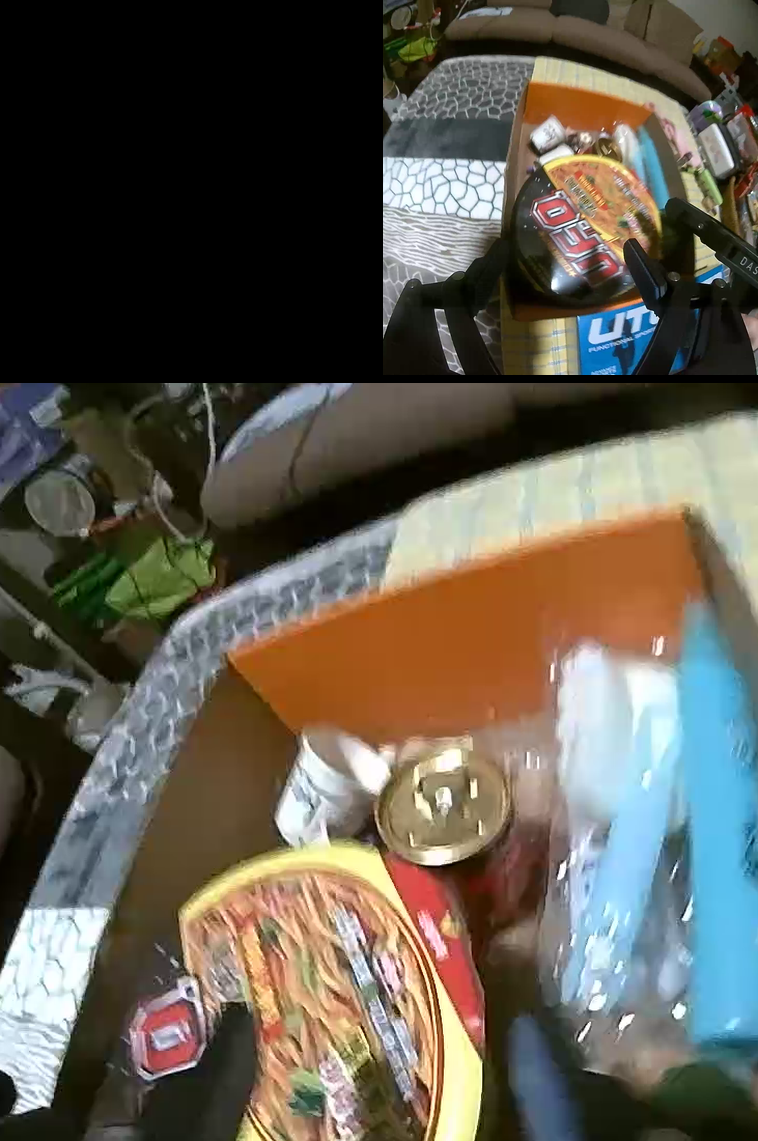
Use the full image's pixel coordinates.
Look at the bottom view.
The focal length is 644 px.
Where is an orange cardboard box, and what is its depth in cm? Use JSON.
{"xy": [469, 624], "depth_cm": 26.6}
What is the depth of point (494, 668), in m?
0.28
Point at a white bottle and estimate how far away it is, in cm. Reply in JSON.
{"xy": [318, 789], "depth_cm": 28.8}
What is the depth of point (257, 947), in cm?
20.5
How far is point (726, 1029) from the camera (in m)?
0.14
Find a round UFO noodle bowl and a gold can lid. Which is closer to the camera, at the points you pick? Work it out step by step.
Round UFO noodle bowl: pixel (343, 1037), depth ≈ 16.6 cm
Gold can lid: pixel (443, 804), depth ≈ 22.3 cm
Comparison: 16.6 < 22.3
Closer to the camera: round UFO noodle bowl
